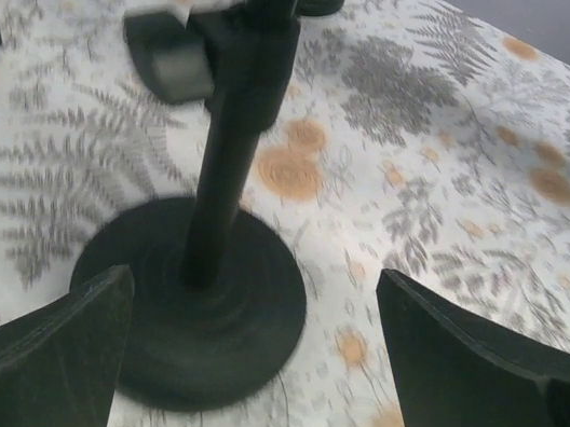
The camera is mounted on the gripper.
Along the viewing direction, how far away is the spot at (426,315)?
4.1 in.

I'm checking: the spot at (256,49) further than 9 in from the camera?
No.

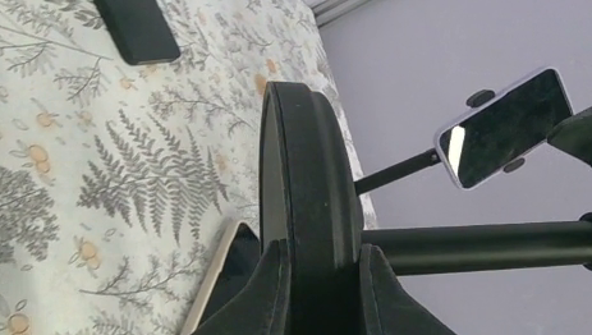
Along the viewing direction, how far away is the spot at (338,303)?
4.8 in.

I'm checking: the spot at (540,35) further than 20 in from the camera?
Yes.

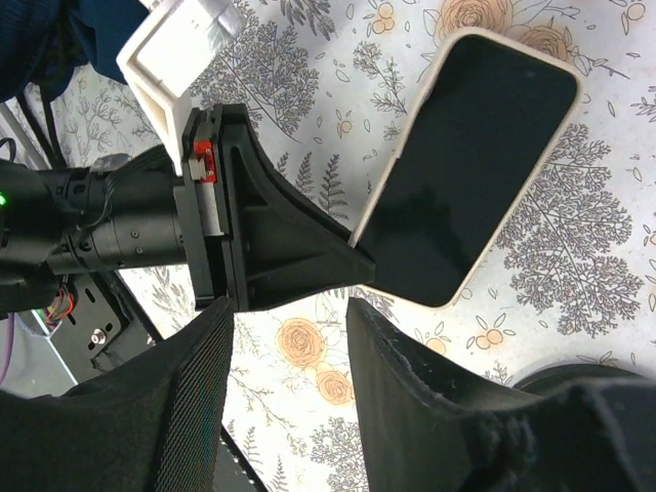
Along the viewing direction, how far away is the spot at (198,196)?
7.9 in.

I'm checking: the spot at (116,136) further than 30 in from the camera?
No.

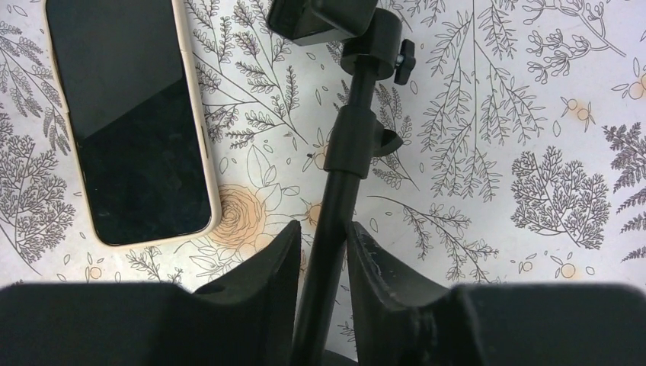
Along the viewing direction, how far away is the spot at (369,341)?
3.0 in.

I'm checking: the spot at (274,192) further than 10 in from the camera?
No.

